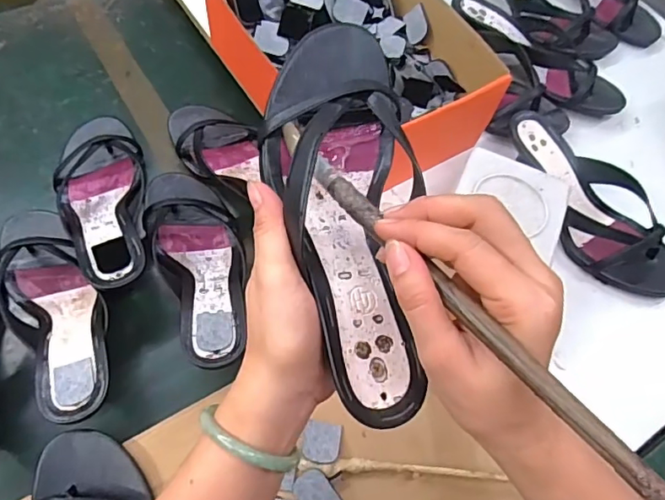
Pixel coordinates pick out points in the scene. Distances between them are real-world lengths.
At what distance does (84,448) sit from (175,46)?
0.536 metres

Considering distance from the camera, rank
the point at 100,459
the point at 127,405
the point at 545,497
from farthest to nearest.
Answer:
1. the point at 127,405
2. the point at 100,459
3. the point at 545,497

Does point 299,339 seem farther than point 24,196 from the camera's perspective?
No

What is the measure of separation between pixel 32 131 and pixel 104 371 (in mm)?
338

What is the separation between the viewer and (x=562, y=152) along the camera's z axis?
573 mm

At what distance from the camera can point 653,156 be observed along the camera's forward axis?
0.644 metres

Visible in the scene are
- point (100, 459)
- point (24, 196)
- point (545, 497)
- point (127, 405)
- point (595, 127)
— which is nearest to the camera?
point (545, 497)

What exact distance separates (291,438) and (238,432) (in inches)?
1.25

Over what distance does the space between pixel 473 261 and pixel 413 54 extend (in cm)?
44.1

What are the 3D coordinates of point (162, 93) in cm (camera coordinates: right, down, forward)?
(-21.1, -19.4, 66.1)

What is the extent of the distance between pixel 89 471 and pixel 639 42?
839mm

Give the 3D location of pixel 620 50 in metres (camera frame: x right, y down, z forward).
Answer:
(0.395, -0.274, 0.731)

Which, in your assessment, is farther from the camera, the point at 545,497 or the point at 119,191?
the point at 119,191

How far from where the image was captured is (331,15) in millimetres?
617

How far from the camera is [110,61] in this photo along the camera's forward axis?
2.243 feet

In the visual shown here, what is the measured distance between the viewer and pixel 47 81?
66.2 centimetres

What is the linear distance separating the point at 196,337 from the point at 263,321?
0.708 ft

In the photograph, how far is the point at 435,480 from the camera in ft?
1.491

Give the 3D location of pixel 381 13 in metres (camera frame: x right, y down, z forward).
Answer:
(0.059, -0.283, 0.636)

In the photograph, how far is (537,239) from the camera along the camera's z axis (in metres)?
0.450

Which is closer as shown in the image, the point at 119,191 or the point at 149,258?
the point at 149,258

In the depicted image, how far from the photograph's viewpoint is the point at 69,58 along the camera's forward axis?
0.682 m

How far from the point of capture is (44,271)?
20.99 inches
